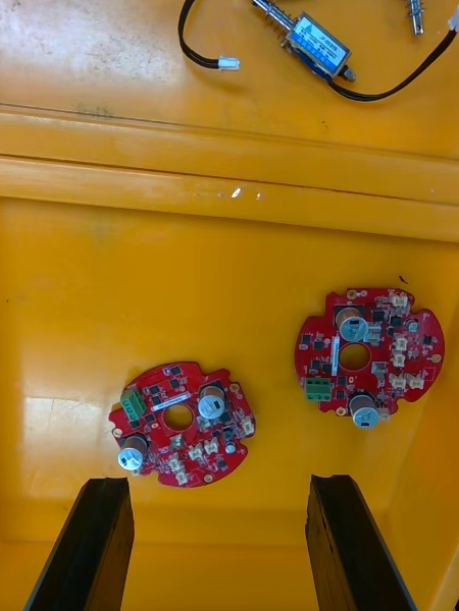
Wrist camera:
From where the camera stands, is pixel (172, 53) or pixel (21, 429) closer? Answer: pixel (172, 53)
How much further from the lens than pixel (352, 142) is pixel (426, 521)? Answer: 0.058 metres
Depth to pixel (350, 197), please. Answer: 0.161 metres
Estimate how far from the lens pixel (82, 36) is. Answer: 0.188 metres
